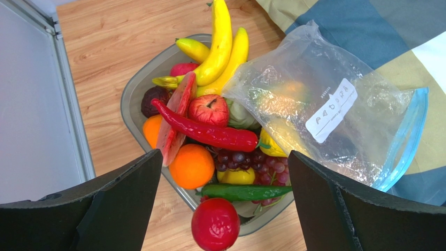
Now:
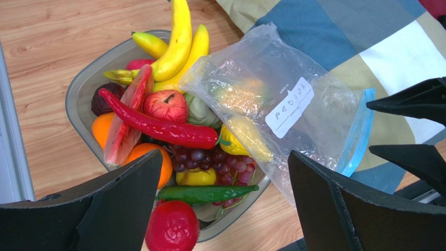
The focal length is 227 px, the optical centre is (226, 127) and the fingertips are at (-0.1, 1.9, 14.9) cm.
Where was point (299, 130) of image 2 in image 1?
[340, 134]
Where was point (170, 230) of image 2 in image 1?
[214, 226]
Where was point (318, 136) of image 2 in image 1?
[361, 140]
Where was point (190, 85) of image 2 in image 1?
[233, 93]
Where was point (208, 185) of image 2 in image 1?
[247, 185]
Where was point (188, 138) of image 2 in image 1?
[230, 141]
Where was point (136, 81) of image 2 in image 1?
[181, 87]
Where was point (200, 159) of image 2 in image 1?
[241, 161]
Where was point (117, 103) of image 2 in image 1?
[166, 110]
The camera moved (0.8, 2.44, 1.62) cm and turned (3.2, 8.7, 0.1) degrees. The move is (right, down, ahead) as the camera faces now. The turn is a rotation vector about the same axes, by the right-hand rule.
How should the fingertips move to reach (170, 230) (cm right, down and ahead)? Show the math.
Same point in image 1: (214, 226)
Lens distortion: small, but the parallax is too slight for a reliable depth
Depth by eye ≈ 28.6 cm
Right of the camera = (x − centre x) × depth / focal length = (170 − 226) × 28.6 / 227 = -7.1 cm
Down from the camera = (y − centre y) × depth / focal length = (230 − 127) × 28.6 / 227 = 13.0 cm
Offset = (right, down, depth) − fingertips = (-7.1, 13.0, 28.6) − (-0.1, 1.9, 14.9) = (-7.0, 11.1, 13.7) cm
Between the fingers? no
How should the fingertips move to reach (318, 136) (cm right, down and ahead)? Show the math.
Same point in image 1: (361, 140)
Lens distortion: small
Corrected for the turn = (361, 140) rotated by (-3.2, -8.7, -0.1) degrees = (318, 151)
Disparity in y = 151 − 136 = 15 px
Pixels from centre = 151 − 127 = 24 px
Depth = (focal length × move down − pixels from centre × move ahead) / disparity = (227 × 2.44 − 24 × 1.62) / 15 = (553.88 − 38.88) / 15 = 515 / 15 = 34.3 cm
Right of the camera ≈ 14.1 cm
Down from the camera ≈ 1.3 cm
Offset = (right, down, depth) − fingertips = (14.1, 1.3, 34.3) − (-0.1, 1.9, 14.9) = (14.2, -0.6, 19.4) cm
Between the fingers? no
